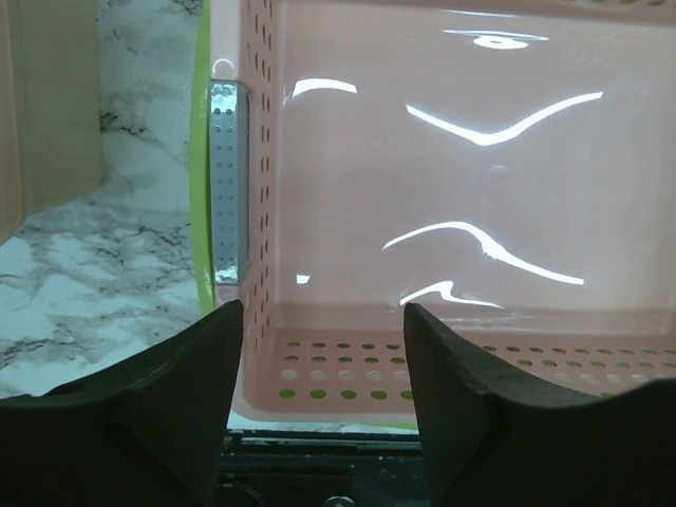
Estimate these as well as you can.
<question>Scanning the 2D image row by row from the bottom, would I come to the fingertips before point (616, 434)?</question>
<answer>No.</answer>
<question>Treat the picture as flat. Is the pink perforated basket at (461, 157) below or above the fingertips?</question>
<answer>Above.</answer>
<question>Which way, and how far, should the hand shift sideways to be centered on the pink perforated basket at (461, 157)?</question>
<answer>3.1 inches right.</answer>
